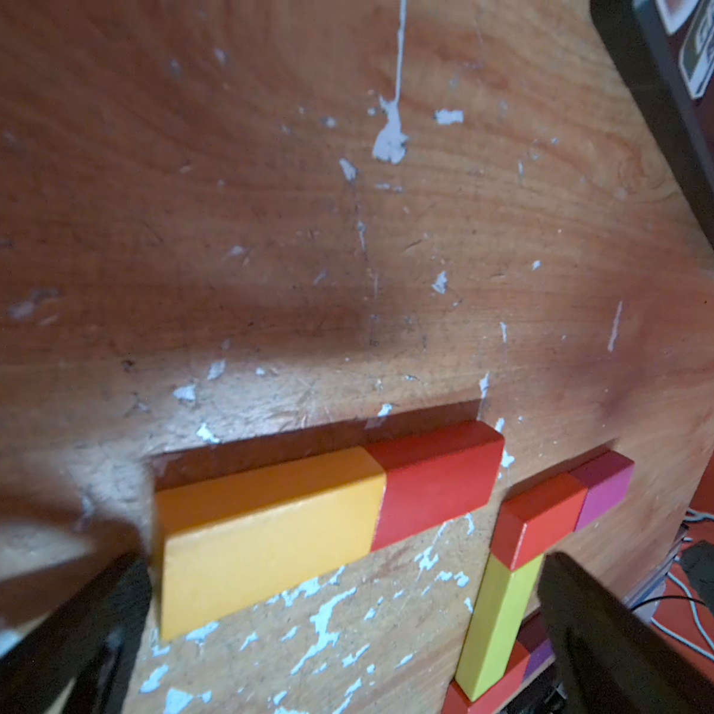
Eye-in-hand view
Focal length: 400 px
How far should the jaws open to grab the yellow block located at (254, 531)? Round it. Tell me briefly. 3 centimetres or so.
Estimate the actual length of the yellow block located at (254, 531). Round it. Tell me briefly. Roughly 6 centimetres at its longest.
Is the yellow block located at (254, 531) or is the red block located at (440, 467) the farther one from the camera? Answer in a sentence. It's the red block.
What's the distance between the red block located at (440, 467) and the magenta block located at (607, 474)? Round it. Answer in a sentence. I'd say 17 centimetres.
